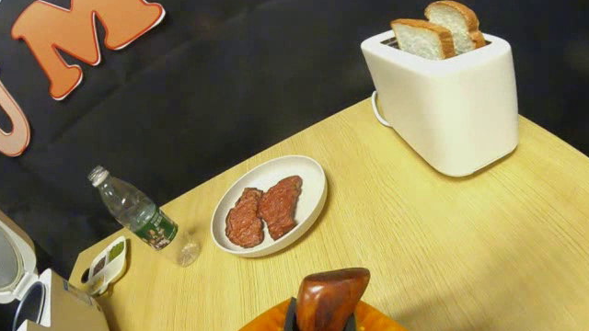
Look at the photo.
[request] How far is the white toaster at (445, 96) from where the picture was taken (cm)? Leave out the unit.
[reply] 24
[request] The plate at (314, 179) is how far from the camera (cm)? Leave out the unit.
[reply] 45
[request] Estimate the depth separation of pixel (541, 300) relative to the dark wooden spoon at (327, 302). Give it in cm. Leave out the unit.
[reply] 5
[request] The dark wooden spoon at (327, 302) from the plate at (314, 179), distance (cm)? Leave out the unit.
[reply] 34
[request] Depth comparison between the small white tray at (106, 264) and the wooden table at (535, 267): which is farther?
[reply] small white tray
